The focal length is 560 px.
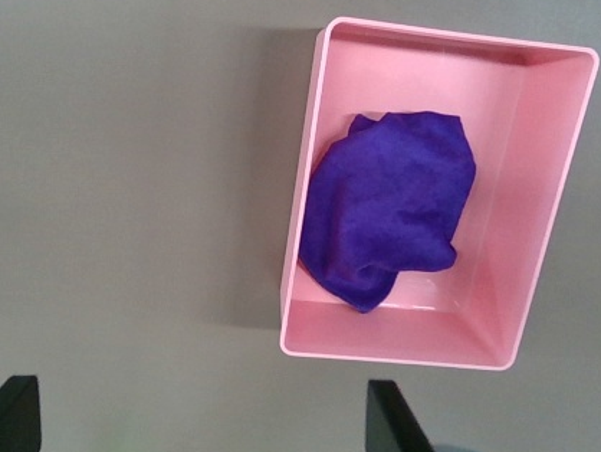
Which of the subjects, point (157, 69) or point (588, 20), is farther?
point (588, 20)

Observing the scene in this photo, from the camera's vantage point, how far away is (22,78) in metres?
0.53

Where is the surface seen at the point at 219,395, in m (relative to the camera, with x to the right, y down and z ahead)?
(-0.100, 0.206, 0.688)

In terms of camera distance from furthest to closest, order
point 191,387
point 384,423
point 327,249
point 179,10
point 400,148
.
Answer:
point 191,387
point 327,249
point 400,148
point 179,10
point 384,423

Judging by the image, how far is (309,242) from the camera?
625 millimetres

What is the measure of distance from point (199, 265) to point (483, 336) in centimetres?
32.1

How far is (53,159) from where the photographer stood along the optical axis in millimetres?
559

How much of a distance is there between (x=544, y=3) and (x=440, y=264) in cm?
28.9

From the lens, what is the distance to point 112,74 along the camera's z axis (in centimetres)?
53.7

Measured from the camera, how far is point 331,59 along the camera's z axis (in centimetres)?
56.5

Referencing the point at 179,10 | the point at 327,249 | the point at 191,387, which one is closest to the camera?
the point at 179,10

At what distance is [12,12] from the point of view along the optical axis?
0.50 metres

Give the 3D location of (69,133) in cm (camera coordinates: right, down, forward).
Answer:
(-23.9, -9.6, 55.2)

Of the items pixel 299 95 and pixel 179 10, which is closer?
pixel 179 10

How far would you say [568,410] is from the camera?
76.0 cm

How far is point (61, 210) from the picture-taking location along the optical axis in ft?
1.90

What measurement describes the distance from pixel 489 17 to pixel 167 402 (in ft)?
1.86

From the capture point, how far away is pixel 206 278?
2.072ft

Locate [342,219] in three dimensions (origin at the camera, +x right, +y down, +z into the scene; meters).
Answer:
(0.043, -0.008, 0.596)

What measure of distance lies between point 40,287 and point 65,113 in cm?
20.3

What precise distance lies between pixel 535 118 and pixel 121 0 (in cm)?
43.0

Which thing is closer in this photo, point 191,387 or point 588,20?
point 588,20

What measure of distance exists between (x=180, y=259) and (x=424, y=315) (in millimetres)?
290
